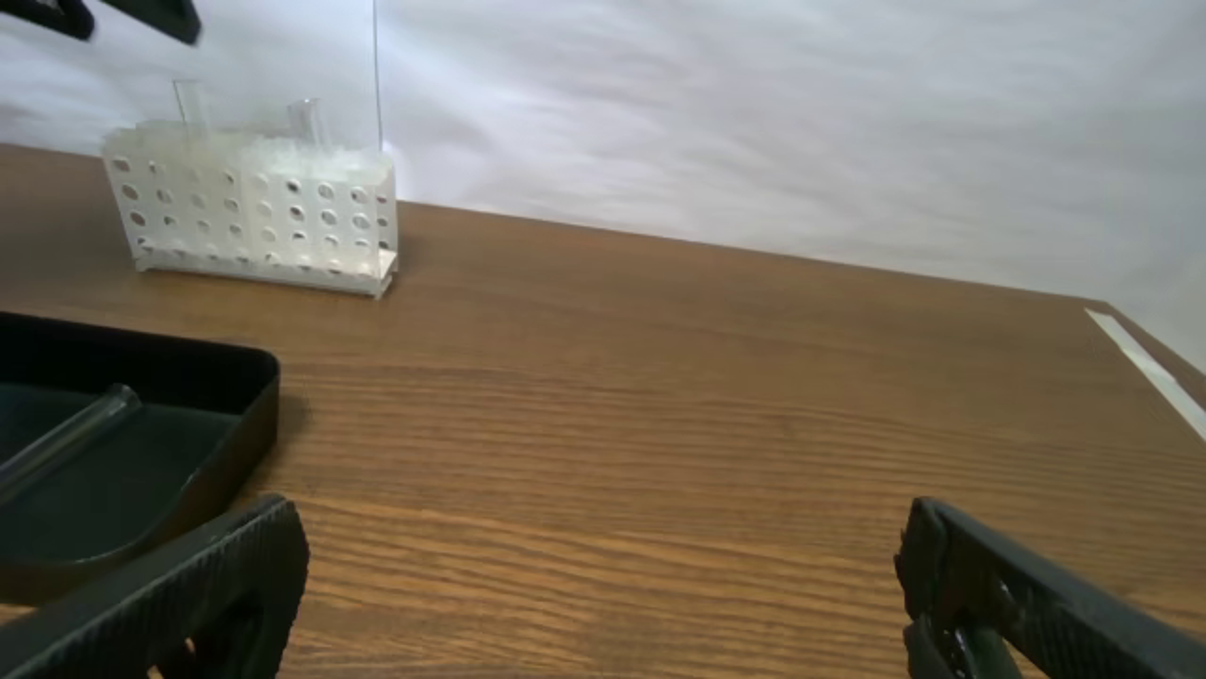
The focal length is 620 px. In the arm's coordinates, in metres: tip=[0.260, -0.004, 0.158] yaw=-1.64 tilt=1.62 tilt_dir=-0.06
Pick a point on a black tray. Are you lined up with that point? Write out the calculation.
Black tray: at (157, 474)
Where the gripper would land if lowered straight down: below the image
Error right in the image ≈ -0.207 m
Error up in the image ≈ 0.135 m
Image right, in the arm's axes = (cos(yaw), sin(yaw)) = (cos(-1.64), sin(-1.64)) = (-0.069, -0.998)
Image up, in the arm's axes = (-sin(yaw), cos(yaw)) = (0.998, -0.069)
Move = error right × image right + error up × image up = -0.207 × (-0.069, -0.998) + 0.135 × (0.998, -0.069) = (0.149, 0.197) m
New position = tip + move = (0.260, -0.004) + (0.149, 0.197) = (0.409, 0.193) m
Length of the move = √(0.149² + 0.197²) = 0.247 m
Lined up (within 0.02 m)? 0.247 ≥ 0.02, so no
